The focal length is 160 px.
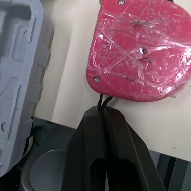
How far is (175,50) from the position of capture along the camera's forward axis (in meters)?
0.08

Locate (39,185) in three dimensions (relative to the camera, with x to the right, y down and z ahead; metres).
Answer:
(-0.061, 0.098, 0.164)

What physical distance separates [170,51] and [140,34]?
0.71 inches

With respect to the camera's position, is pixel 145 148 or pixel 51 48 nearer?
pixel 145 148

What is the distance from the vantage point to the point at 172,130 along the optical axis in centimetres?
9.3

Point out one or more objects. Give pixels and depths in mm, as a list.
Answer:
- tape measure (141, 48): 85 mm

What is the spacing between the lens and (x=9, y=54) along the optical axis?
11.1cm

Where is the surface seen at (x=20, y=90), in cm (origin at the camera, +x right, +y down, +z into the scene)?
(-4.5, -0.3, 9.1)

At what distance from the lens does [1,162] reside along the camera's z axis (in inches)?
3.69

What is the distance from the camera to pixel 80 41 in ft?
0.35

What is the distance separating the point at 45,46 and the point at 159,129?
0.289 feet

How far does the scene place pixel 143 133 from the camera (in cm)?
9.6

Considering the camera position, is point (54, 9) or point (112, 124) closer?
point (112, 124)

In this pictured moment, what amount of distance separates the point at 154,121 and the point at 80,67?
58 millimetres

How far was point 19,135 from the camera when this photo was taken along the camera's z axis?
0.312 feet

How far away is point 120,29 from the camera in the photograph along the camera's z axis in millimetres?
87

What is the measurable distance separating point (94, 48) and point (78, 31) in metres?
0.03

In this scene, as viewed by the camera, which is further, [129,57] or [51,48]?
[51,48]
